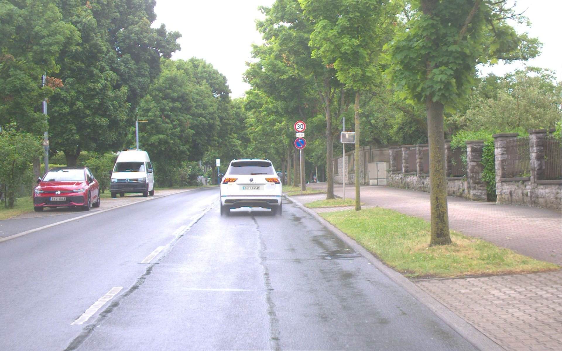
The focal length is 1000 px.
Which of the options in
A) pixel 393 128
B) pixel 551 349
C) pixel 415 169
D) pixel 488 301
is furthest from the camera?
pixel 393 128

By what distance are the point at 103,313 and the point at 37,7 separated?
2361cm

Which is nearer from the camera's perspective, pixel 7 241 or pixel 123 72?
pixel 7 241

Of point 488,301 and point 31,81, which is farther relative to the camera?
point 31,81

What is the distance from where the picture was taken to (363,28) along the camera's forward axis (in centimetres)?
2640

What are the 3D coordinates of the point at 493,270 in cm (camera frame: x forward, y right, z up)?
(1222, 262, -120)

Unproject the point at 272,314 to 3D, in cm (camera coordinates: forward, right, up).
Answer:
(972, -6, -137)

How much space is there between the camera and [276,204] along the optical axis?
2839cm

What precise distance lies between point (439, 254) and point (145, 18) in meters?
41.6

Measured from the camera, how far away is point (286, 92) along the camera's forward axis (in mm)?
54154

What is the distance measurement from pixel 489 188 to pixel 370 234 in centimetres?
1559

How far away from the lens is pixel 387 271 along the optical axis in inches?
517

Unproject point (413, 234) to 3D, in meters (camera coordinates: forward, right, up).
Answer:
(17.52, 2.35, -1.09)

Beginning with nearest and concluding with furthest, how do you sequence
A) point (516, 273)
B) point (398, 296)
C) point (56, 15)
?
1. point (398, 296)
2. point (516, 273)
3. point (56, 15)

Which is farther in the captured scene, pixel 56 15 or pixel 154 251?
pixel 56 15

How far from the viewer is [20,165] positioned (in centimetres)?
3848

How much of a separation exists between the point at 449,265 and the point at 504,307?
3.24m

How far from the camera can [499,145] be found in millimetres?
32815

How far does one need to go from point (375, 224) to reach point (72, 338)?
1260cm

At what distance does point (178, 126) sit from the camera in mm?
77532

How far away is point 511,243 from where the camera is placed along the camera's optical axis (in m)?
15.6

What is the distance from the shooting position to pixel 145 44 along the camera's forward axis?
2085 inches

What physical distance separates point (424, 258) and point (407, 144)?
127 ft
